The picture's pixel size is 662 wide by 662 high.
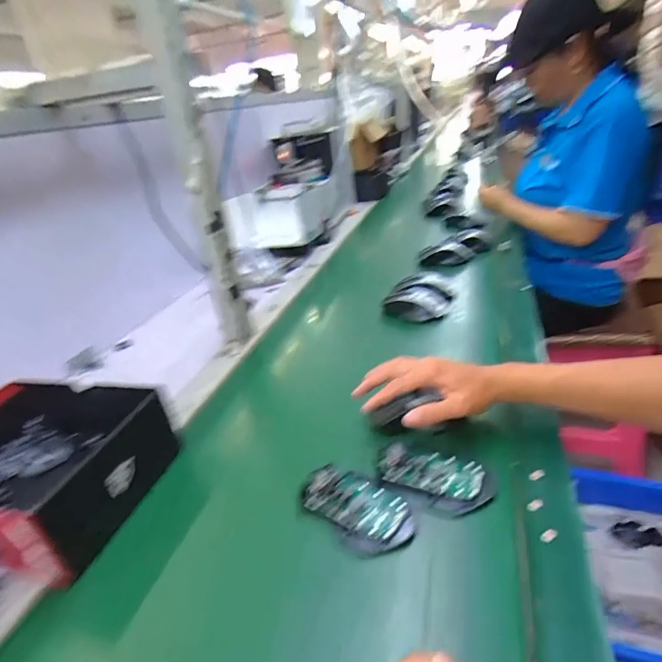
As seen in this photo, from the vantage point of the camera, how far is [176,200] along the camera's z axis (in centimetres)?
84.8

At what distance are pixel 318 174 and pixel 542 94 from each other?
1.963ft

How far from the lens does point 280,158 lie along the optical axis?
1431 millimetres

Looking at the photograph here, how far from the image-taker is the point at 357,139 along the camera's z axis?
6.247ft

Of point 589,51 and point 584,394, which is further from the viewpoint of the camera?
point 589,51

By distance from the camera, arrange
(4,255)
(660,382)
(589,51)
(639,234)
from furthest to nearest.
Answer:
(639,234), (589,51), (4,255), (660,382)

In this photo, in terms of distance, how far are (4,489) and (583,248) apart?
1.16m

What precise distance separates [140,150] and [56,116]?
0.13 m

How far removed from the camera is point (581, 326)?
1.11 metres

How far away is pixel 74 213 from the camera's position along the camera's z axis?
784 mm

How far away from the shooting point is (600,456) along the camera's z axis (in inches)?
45.49

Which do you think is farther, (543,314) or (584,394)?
(543,314)

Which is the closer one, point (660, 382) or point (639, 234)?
point (660, 382)

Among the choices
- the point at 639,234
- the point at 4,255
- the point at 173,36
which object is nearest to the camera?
the point at 173,36

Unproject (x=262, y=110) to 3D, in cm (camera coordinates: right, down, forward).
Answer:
(-23.2, -74.0, 149.1)

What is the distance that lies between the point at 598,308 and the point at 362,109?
1.41 meters

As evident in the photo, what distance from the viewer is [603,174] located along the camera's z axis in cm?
100.8

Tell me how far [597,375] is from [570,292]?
749 millimetres

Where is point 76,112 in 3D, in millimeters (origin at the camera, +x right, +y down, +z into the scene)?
(-427, -366, 744)

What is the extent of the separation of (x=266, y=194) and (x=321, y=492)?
39.43 inches

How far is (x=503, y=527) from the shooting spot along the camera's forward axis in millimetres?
392

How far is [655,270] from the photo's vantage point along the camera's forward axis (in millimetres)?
1386

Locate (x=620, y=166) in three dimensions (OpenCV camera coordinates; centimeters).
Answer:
(65.4, -37.1, 100.5)
